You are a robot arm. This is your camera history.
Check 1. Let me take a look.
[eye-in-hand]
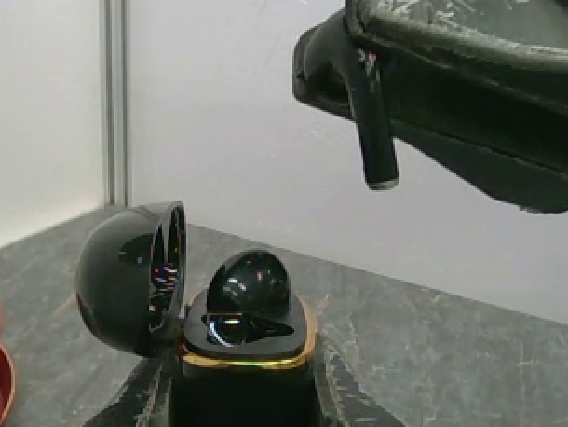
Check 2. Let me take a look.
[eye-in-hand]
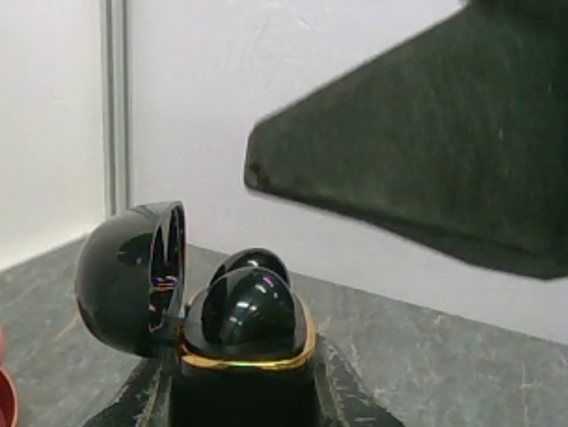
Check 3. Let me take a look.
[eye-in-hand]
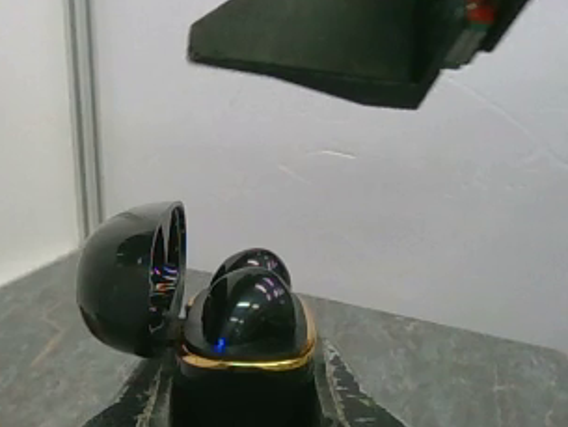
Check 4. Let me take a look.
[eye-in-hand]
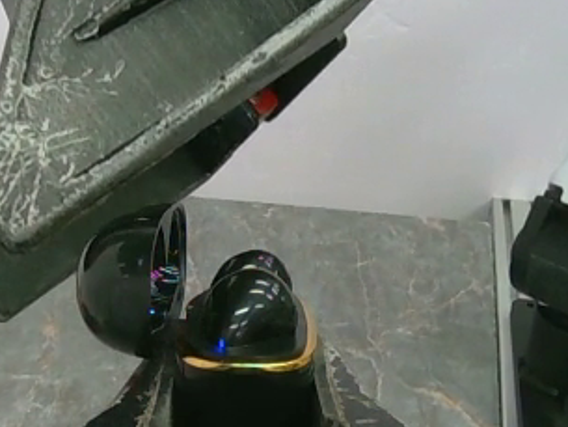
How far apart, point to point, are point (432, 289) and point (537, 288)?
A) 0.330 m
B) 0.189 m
B) 0.189 m
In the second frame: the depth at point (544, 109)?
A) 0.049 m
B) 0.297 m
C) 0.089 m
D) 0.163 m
D) 0.163 m
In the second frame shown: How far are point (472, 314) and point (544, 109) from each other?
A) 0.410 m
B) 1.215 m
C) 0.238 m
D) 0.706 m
D) 0.706 m
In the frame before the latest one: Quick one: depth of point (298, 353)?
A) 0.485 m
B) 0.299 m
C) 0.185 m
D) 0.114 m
D) 0.114 m
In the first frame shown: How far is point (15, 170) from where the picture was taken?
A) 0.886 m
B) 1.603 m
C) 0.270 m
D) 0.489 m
A) 0.886 m
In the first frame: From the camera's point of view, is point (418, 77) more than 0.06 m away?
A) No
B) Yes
B) Yes
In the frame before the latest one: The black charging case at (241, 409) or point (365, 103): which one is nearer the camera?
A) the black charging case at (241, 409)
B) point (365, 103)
A) the black charging case at (241, 409)
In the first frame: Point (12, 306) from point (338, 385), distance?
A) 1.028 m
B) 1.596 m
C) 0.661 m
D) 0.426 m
C) 0.661 m
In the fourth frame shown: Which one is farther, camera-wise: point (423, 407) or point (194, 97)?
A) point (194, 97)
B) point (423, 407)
B) point (423, 407)
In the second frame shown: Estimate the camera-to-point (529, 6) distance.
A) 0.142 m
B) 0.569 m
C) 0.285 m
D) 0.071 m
D) 0.071 m
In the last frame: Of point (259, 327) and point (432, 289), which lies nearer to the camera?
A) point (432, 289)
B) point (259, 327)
B) point (259, 327)
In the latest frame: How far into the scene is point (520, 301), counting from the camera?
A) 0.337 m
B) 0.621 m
B) 0.621 m
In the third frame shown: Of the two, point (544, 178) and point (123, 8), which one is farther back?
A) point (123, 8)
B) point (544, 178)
A) point (123, 8)
